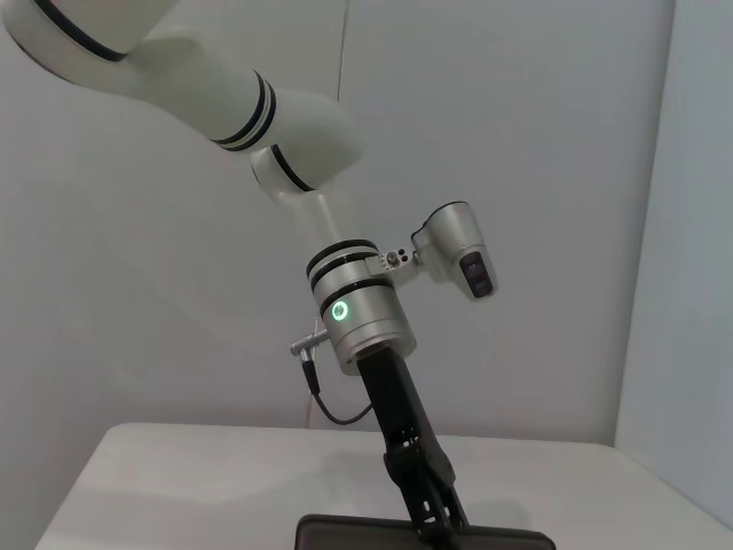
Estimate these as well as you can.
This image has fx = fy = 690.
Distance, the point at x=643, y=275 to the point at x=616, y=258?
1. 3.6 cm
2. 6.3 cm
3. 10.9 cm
1. 3.6 cm

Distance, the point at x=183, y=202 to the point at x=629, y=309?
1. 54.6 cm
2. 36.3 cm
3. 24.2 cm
1. 54.6 cm

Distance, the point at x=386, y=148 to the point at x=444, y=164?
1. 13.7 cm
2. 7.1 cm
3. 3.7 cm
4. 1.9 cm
2. 7.1 cm

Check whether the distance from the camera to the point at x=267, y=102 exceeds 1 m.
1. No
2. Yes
1. No

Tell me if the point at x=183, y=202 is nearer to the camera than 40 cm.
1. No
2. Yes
1. No

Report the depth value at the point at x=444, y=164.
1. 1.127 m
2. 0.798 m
2. 0.798 m

